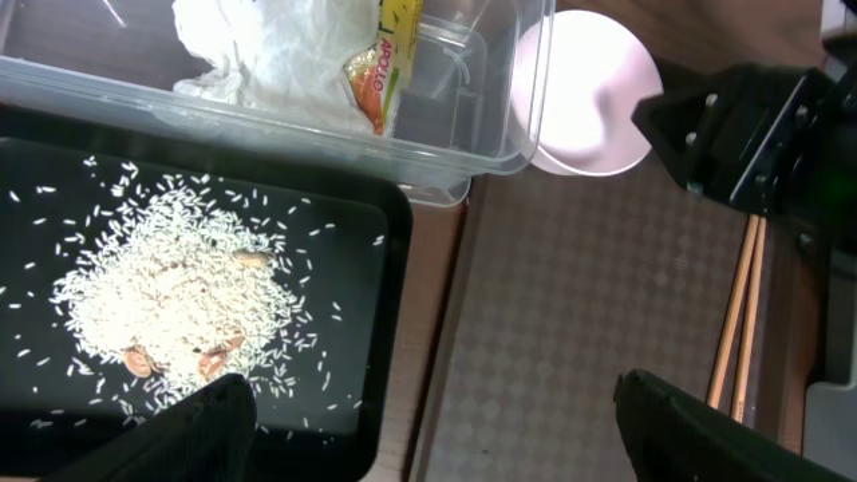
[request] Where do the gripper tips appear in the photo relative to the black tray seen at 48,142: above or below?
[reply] below
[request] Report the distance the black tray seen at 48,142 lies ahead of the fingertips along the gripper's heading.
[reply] 0.194 m
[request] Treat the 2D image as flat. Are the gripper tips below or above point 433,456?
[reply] above
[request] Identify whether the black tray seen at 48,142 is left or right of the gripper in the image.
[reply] left
